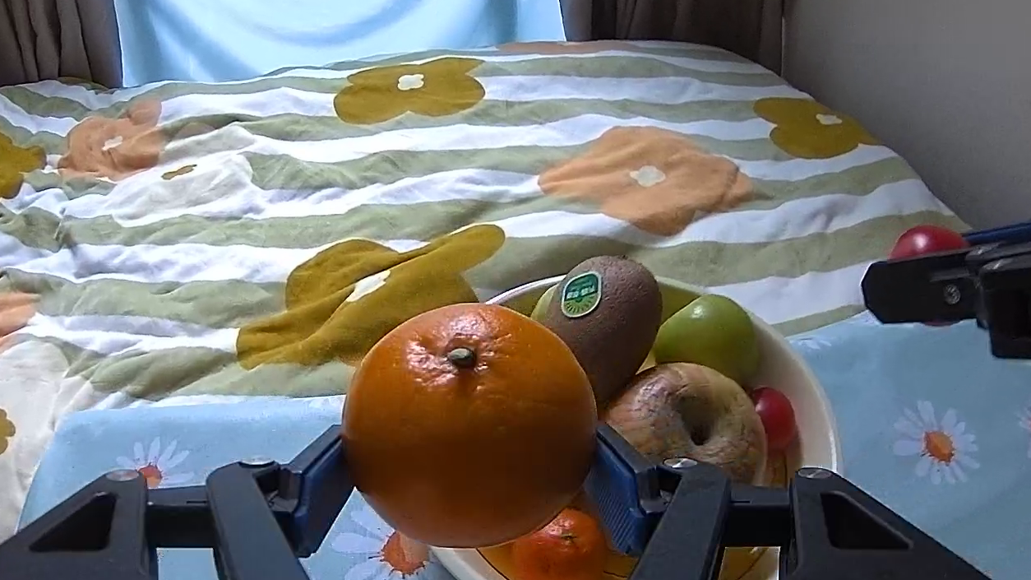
A cursor meant for the orange seen at [468, 412] was placed on the green apple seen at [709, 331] by mistake. Which direction, as seen in this photo, corrects it: right or left? Left.
Would 'it's to the right of the green apple' be a correct hint for locating the orange seen at [468, 412] in this photo? No.
To get rid of the part of the white bowl seen at [815, 438] with a single half-width crop, which side should I cut away, left or right? Right.
If a curtain were drawn across the photo starting from the right edge, would the white bowl seen at [815, 438] be hidden before the centre is? Yes.
Compared with the kiwi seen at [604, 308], does the orange seen at [468, 412] need the focus ring turned more toward infinity? No.
